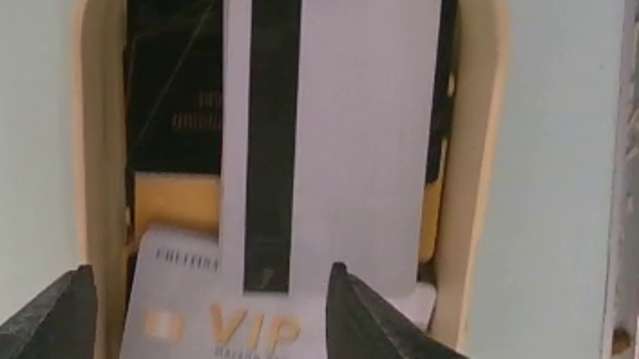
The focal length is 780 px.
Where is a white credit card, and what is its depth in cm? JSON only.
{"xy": [330, 35], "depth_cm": 20.0}
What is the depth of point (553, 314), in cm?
24.8
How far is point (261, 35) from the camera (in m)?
0.20
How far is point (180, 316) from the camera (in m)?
0.22
